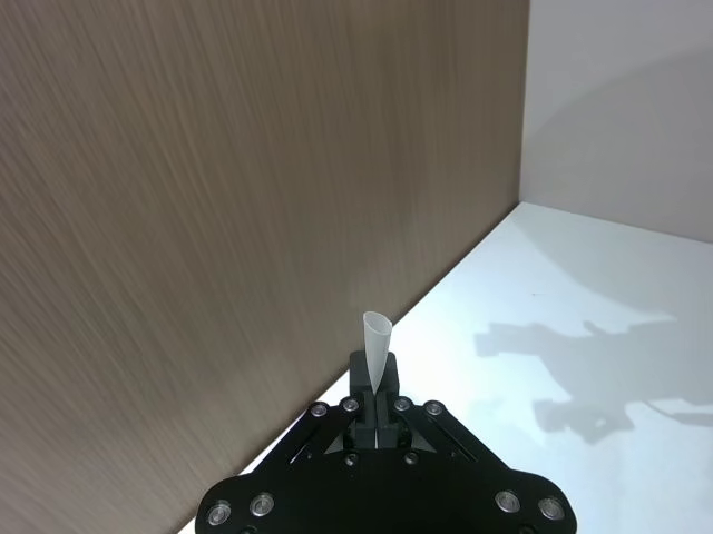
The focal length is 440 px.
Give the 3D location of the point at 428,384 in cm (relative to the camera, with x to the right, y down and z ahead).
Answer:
(7.6, 12.0, 45.5)

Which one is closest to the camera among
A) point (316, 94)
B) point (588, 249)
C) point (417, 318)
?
point (316, 94)

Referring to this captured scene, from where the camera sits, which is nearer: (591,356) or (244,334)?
(244,334)

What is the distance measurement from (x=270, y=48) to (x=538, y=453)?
0.387m

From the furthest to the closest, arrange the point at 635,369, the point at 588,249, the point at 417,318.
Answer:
the point at 588,249, the point at 417,318, the point at 635,369

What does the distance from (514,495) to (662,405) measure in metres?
0.361

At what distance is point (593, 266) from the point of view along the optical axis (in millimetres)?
564

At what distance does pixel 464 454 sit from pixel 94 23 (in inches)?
10.31

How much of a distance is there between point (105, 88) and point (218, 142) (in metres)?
0.074

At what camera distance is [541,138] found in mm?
625

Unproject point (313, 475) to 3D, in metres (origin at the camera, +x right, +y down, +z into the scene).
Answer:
(-0.013, 0.062, 0.132)

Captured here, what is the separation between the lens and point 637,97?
521 mm

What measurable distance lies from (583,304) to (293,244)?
0.355 meters

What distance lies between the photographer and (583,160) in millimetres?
607

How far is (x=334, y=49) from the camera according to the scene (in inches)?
13.30

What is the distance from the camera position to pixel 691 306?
48.5cm

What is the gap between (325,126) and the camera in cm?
35.7

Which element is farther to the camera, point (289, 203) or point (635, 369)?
point (635, 369)

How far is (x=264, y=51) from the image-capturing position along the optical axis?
0.294 meters

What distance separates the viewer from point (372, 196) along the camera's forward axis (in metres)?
0.431

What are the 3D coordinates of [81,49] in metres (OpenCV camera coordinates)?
(-0.138, -0.111, 0.219)

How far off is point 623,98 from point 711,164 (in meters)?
0.128
